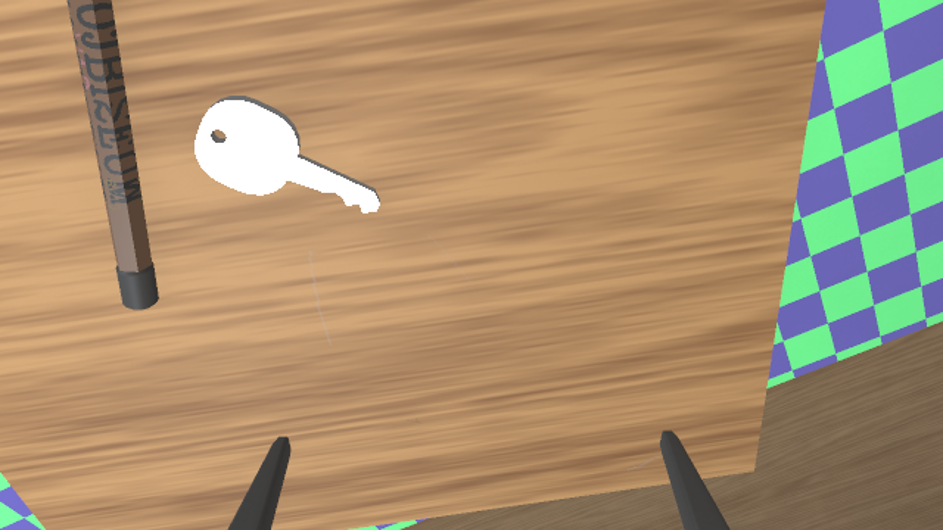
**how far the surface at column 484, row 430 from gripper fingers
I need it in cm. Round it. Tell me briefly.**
13 centimeters away.

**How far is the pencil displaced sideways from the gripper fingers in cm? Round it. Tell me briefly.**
Probably 9 centimeters to the left.

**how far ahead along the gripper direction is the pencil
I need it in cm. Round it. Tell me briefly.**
8 centimeters.

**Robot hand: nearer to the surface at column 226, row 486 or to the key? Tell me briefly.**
I'd say the key.

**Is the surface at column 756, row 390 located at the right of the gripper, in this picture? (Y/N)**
Y

